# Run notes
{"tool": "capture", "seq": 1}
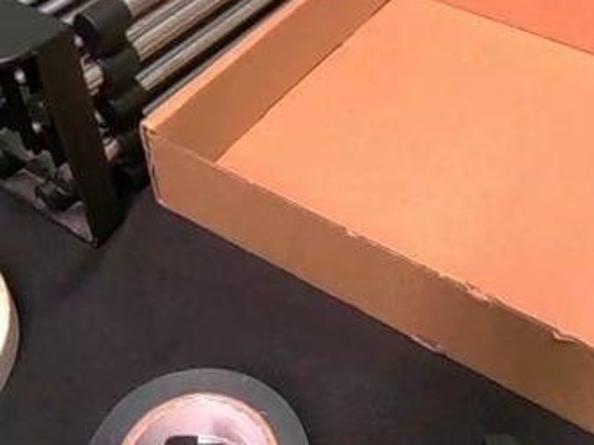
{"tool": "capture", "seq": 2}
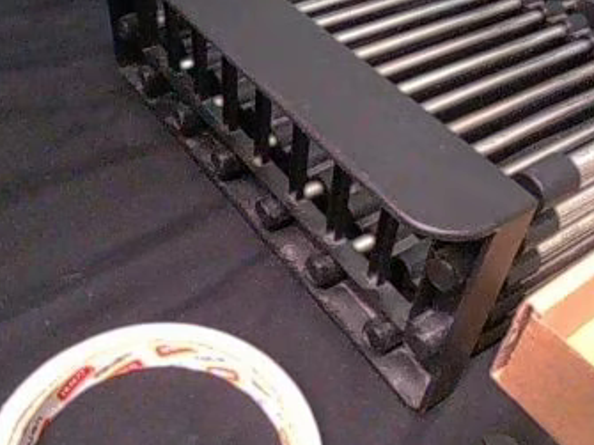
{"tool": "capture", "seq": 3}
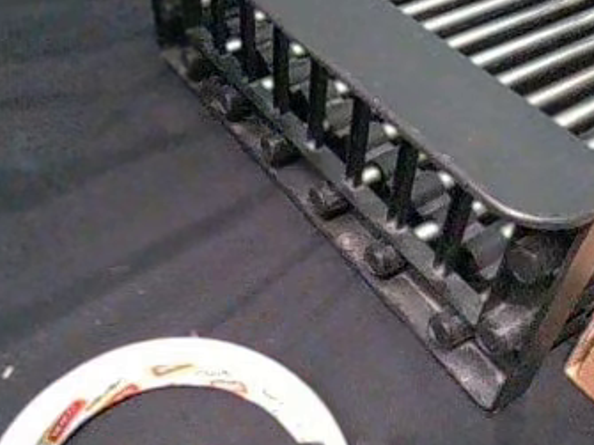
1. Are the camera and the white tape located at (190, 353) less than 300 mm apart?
Yes.
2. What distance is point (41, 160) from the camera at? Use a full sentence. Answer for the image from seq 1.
Along the camera's viewing axis, point (41, 160) is 265 mm out.
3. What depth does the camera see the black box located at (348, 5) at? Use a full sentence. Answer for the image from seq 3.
The picture puts the black box located at (348, 5) at a depth of 184 mm.
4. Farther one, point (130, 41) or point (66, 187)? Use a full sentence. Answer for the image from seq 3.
For point (130, 41) versus point (66, 187), the deeper object is point (130, 41).
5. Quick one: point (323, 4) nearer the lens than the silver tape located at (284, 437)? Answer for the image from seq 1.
No.
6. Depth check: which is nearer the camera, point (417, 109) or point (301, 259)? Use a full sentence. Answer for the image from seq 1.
Weighing point (417, 109) against point (301, 259) for camera distance, the nearer is point (301, 259).
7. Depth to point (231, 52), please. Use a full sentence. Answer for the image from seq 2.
Point (231, 52) lies at roughly 192 mm from the camera.
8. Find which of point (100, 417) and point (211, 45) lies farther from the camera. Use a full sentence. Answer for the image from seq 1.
Depth comparison of point (100, 417) and point (211, 45): the farther is point (211, 45).
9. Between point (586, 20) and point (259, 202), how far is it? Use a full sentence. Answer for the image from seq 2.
The actual distance between point (259, 202) and point (586, 20) is close to 219 mm.
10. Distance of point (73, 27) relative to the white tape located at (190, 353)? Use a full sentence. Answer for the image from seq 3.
The 3D distance between the white tape located at (190, 353) and point (73, 27) comes to 206 mm.
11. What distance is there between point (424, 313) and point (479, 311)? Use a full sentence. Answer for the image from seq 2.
The 3D distance between point (424, 313) and point (479, 311) comes to 29 mm.
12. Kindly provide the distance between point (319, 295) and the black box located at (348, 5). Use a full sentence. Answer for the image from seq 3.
The direct distance between point (319, 295) and the black box located at (348, 5) works out to 92 mm.
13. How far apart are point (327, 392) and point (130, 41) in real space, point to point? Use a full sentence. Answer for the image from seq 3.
The distance from point (327, 392) to point (130, 41) is 205 mm.
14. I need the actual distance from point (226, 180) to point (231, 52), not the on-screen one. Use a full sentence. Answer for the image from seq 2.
The Euclidean distance from point (226, 180) to point (231, 52) measures 92 mm.
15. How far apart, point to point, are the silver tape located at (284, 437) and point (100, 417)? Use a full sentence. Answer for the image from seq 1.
The estimated distance from point (100, 417) to the silver tape located at (284, 437) is 60 mm.
